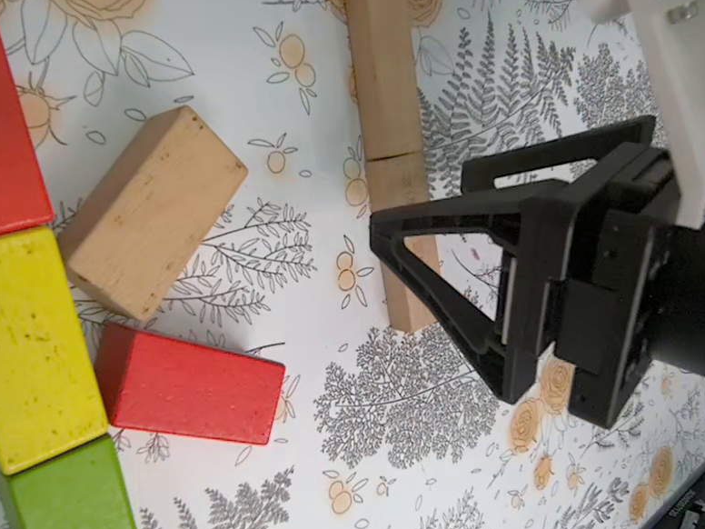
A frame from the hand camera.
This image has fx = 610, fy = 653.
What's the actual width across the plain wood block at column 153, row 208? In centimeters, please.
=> Roughly 3.5 centimeters.
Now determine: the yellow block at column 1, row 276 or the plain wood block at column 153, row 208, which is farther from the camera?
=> Probably the plain wood block.
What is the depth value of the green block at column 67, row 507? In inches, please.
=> I'd say 7.0 inches.
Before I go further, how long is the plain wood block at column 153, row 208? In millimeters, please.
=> Best guess, 61 millimeters.
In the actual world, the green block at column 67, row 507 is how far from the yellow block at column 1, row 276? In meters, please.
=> I get 0.064 meters.
